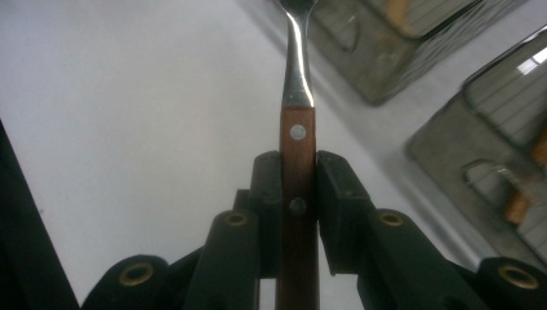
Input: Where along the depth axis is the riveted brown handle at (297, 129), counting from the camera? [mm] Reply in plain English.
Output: In camera coordinates, the riveted brown handle at (297, 129) has a depth of 90 mm.
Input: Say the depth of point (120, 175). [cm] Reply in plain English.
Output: The estimated depth of point (120, 175) from the camera is 20.8 cm.
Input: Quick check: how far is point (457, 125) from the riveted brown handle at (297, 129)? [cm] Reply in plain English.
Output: A straight line from point (457, 125) to the riveted brown handle at (297, 129) would be 10.2 cm long.
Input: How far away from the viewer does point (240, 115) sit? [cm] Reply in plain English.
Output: Measured from the camera, point (240, 115) is 21.8 cm away.
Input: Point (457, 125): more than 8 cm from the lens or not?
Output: yes
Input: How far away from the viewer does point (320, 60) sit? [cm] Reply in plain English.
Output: In this image, the depth of point (320, 60) is roughly 22.9 cm.
